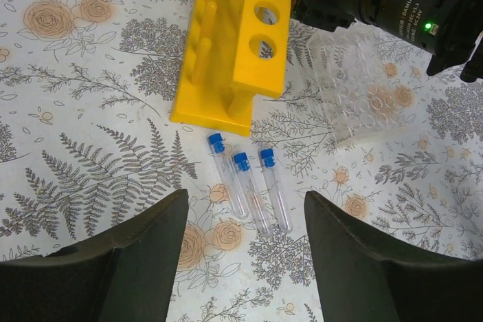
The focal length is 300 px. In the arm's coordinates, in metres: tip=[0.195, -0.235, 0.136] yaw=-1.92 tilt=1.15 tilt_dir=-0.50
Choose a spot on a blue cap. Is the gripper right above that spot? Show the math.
Blue cap: at (240, 158)
Spot straight below the gripper: (203, 215)
Offset right in the image ≈ 0.034 m
Offset up in the image ≈ 0.054 m
Image right, in the arm's axes = (cos(yaw), sin(yaw)) = (cos(-1.92), sin(-1.92)) = (-0.342, -0.940)
Image up, in the arm's axes = (-sin(yaw), cos(yaw)) = (0.940, -0.342)
Move = offset right × image right + offset up × image up = 0.034 × (-0.342, -0.940) + 0.054 × (0.940, -0.342) = (0.039, -0.050) m
New position = tip + move = (0.195, -0.235) + (0.039, -0.050) = (0.234, -0.285) m
Length of the move = √(0.039² + (-0.050)²) = 0.063 m
Lined up (within 0.02 m)? 0.063 ≥ 0.02, so no
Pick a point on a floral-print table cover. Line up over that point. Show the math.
Floral-print table cover: at (77, 153)
Spot straight below the gripper: (203, 215)
Offset right in the image ≈ -0.109 m
Offset up in the image ≈ 0.049 m
Image right, in the arm's axes = (cos(yaw), sin(yaw)) = (cos(-1.92), sin(-1.92)) = (-0.342, -0.940)
Image up, in the arm's axes = (-sin(yaw), cos(yaw)) = (0.940, -0.342)
Move = offset right × image right + offset up × image up = -0.109 × (-0.342, -0.940) + 0.049 × (0.940, -0.342) = (0.083, 0.086) m
New position = tip + move = (0.195, -0.235) + (0.083, 0.086) = (0.278, -0.149) m
Length of the move = √(0.083² + 0.086²) = 0.120 m
Lined up already (within 0.02 m)? 0.120 ≥ 0.02, so no
